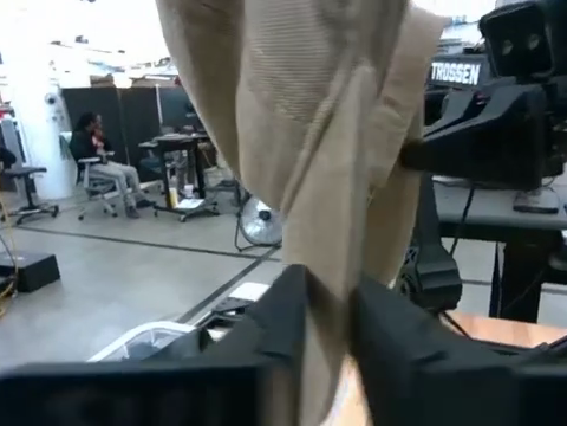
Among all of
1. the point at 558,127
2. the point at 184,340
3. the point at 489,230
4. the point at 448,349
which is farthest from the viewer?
the point at 489,230

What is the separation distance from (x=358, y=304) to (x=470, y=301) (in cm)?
248.5

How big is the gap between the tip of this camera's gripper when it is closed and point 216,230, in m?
3.97

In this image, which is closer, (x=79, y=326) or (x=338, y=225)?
(x=338, y=225)

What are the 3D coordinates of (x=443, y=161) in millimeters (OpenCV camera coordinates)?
(93, -30, 218)

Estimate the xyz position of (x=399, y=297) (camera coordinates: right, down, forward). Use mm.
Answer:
(26, 19, 84)

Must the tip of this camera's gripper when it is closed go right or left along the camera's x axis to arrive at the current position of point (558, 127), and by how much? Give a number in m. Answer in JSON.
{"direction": "right", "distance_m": 0.141}

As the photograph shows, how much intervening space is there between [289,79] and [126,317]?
2611mm

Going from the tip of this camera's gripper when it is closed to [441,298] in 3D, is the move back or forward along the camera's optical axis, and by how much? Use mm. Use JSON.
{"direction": "forward", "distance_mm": 424}

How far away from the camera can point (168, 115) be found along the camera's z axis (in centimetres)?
470.1

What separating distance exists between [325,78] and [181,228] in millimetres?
4161

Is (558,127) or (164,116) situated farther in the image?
(164,116)

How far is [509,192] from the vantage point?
925mm

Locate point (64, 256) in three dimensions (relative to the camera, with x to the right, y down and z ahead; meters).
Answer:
(-1.977, 0.391, 3.489)

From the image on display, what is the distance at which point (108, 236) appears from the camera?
3964 millimetres

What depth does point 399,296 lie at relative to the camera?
84mm

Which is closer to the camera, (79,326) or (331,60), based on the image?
(331,60)

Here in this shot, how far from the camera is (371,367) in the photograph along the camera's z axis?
0.08 m

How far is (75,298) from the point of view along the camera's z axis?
2.68m

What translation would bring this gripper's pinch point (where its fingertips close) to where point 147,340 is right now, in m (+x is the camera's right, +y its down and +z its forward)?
(-0.168, 0.124, 0.326)

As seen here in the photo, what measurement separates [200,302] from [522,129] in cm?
252.9

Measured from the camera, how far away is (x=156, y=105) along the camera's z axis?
471.2cm

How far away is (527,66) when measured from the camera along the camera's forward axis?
242 millimetres

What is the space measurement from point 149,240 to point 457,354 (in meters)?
3.96

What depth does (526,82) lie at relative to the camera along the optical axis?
24.5 cm

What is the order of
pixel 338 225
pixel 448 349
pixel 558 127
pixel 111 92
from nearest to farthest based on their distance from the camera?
pixel 448 349
pixel 338 225
pixel 558 127
pixel 111 92

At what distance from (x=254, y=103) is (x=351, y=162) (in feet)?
0.14
